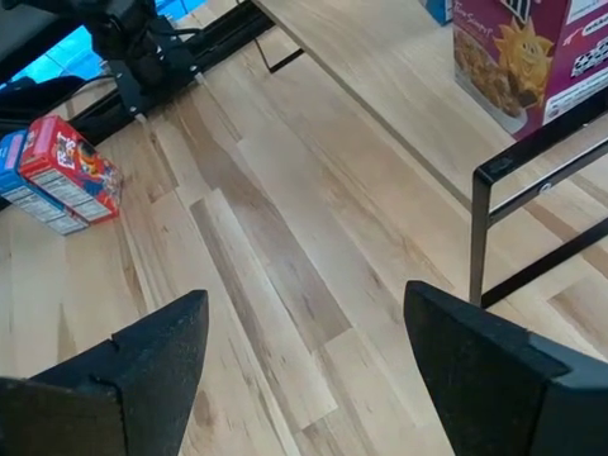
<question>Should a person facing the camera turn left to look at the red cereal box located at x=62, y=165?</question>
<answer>no</answer>
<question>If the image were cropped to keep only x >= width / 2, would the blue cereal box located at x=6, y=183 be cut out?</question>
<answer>yes</answer>
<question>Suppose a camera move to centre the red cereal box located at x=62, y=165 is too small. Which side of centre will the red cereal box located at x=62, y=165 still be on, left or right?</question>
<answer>left</answer>
